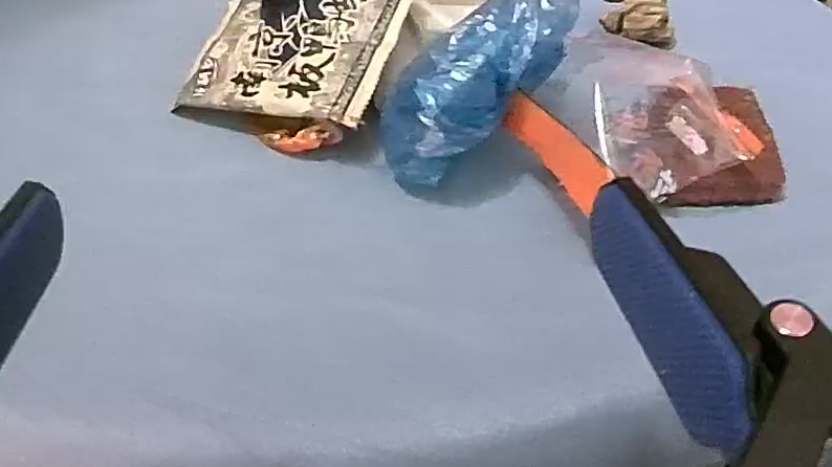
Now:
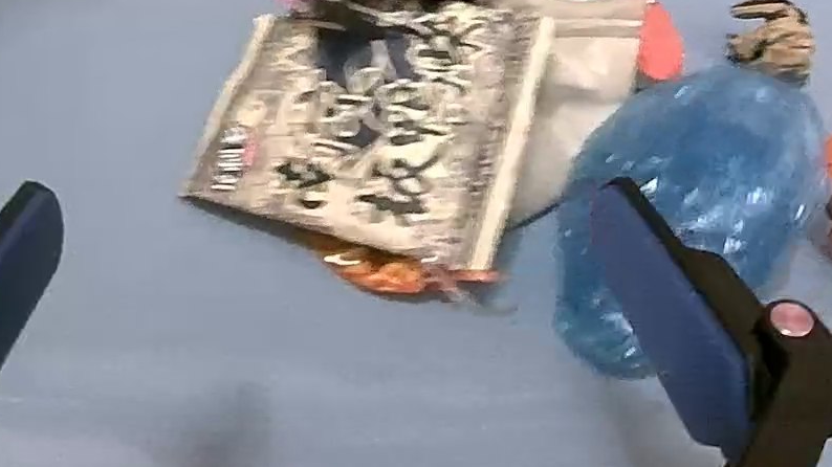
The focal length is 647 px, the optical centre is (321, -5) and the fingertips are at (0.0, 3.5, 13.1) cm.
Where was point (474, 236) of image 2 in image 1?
[348, 101]
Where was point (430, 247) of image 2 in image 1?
[319, 108]
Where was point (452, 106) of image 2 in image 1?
[343, 32]
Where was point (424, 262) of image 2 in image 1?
[317, 119]
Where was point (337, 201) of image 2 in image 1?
[266, 90]
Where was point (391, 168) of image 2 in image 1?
[301, 68]
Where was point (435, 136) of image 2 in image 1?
[330, 49]
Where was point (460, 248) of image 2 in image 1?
[338, 108]
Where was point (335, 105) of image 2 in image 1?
[271, 39]
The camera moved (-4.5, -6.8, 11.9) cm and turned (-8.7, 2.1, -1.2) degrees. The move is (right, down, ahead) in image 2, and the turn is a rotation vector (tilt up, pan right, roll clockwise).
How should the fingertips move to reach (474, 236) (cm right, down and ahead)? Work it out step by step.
Match in image 1: (348, 101)
Lens distortion: noticeable, but triangulation still works here
With the camera's turn undone = (348, 101) rotated by (8.7, -2.1, 1.2) degrees = (323, 2)
Disparity in y = 2 − 236 = -234 px
Pixels from centre = 2 − (-5) = 7 px
Depth = (focal length × move down − pixels from centre × move ahead) / disparity = (647 × (-6.8) − 7 × 11.9) / (-234) = (-4399.6 − 83.3) / (-234) = -4482.9 / (-234) = 19.2 cm
Right of the camera ≈ 4.8 cm
Down from the camera ≈ 7.6 cm
Offset = (right, down, depth) − fingertips = (4.8, 7.6, 19.2) − (0.0, 3.5, 13.1) = (4.8, 4.1, 6.1) cm
Is that point where the fingertips would close? no
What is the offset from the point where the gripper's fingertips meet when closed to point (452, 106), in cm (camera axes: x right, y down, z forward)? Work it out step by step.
Match in image 1: (343, 32)
Lens distortion: small
With the camera's turn undone = (343, 32) rotated by (8.7, -2.1, 1.2) degrees = (320, -66)
Disparity in y = -66 − 106 = -172 px
Pixels from centre = -66 − (-5) = -61 px
Depth = (focal length × move down − pixels from centre × move ahead) / disparity = (647 × (-6.8) − (-61) × 11.9) / (-172) = (-4399.6 − (-725.9)) / (-172) = -3673.7 / (-172) = 21.4 cm
Right of the camera = (x − centre x) × depth / focal length = (452 − 321) × 21.4 / 647 = 4.3 cm
Down from the camera = (y − centre y) × depth / focal length = (106 − (-5)) × 21.4 / 647 = 3.7 cm
Offset = (right, down, depth) − fingertips = (4.3, 3.7, 21.4) − (0.0, 3.5, 13.1) = (4.3, 0.2, 8.3) cm
Is that point where the fingertips would close? no
